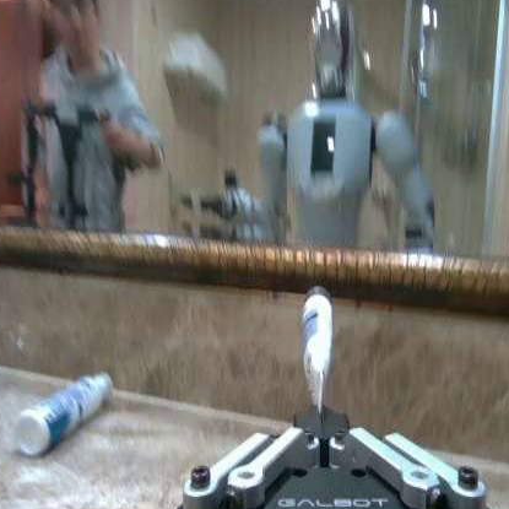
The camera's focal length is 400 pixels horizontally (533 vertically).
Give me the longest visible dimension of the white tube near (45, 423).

Around 13 cm.

